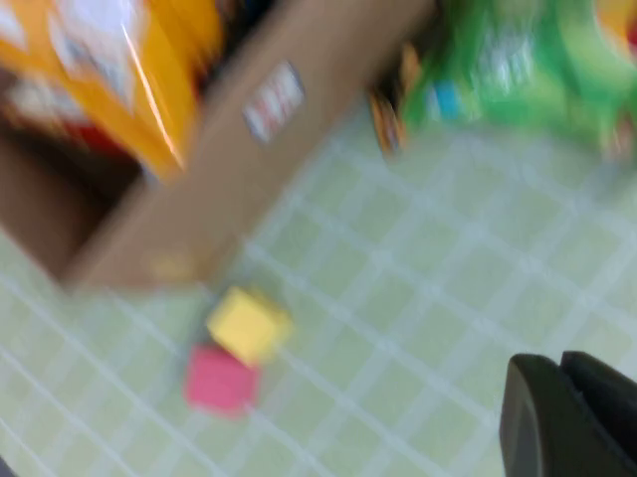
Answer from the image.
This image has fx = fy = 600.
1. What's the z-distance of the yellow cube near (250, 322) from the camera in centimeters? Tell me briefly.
Roughly 38.9cm from the viewpoint.
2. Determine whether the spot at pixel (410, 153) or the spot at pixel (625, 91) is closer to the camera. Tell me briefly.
The spot at pixel (625, 91).
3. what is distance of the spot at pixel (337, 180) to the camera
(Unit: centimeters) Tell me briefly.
41.6cm from the camera.
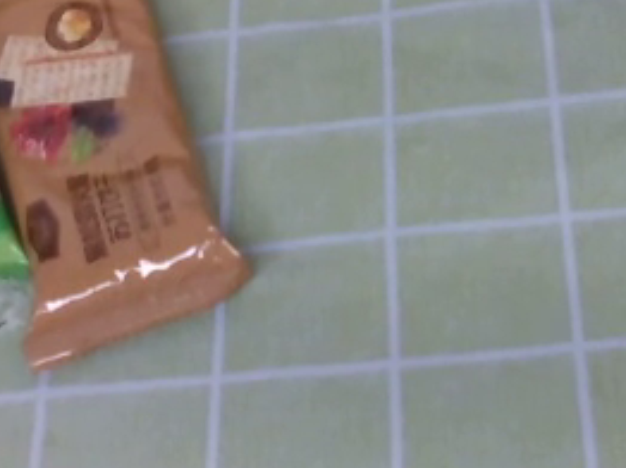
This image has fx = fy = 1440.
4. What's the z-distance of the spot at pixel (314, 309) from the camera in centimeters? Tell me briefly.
Roughly 39.2cm from the viewpoint.
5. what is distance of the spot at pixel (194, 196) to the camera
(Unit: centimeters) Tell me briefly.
39.8cm from the camera.
